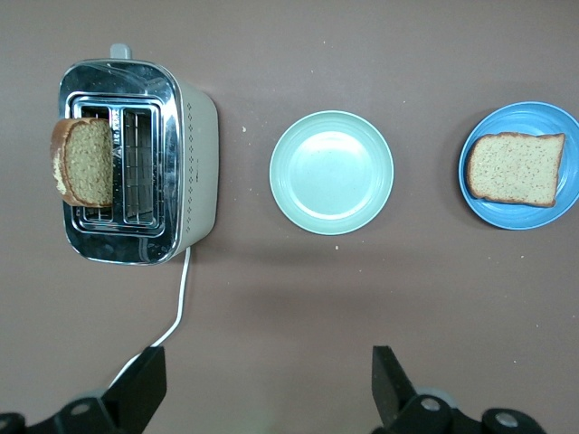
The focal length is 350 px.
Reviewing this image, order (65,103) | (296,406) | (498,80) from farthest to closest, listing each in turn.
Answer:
1. (296,406)
2. (498,80)
3. (65,103)

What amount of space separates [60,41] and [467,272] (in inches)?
31.06

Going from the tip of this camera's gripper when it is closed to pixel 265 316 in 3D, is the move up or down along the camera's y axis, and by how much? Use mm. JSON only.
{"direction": "down", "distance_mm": 111}

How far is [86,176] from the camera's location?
40.8 centimetres

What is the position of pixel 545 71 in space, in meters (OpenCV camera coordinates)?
(0.392, -0.231, 0.539)

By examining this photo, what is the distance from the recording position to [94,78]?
0.406m

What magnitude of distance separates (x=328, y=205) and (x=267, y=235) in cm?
11.8

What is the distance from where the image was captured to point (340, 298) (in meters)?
0.617

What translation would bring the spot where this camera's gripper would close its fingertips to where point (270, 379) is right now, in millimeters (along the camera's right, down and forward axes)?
(-32, 233, 487)

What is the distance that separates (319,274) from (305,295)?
4.6 cm

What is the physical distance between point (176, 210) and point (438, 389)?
55.6 cm

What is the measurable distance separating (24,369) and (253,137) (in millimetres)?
636

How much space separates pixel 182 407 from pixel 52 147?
1.749 feet

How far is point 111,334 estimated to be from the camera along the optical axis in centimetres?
65.7

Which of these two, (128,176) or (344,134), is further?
(344,134)

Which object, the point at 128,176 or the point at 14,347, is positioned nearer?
the point at 128,176

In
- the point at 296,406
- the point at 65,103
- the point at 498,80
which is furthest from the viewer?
the point at 296,406

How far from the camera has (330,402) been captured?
25.62 inches

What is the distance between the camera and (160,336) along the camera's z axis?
65.1 cm

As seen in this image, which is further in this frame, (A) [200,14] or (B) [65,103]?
(A) [200,14]

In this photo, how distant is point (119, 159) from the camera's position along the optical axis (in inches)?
16.60

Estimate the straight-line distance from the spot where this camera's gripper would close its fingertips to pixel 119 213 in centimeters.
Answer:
34.6

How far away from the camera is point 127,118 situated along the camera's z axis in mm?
422

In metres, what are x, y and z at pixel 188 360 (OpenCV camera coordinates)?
(-0.195, 0.262, 0.655)

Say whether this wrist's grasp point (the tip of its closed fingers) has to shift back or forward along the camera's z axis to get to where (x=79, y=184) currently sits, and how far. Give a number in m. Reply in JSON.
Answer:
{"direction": "forward", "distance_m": 0.234}

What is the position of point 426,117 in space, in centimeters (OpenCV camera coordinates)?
(21.5, -16.7, 56.1)

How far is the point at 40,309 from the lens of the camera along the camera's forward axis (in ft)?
2.163
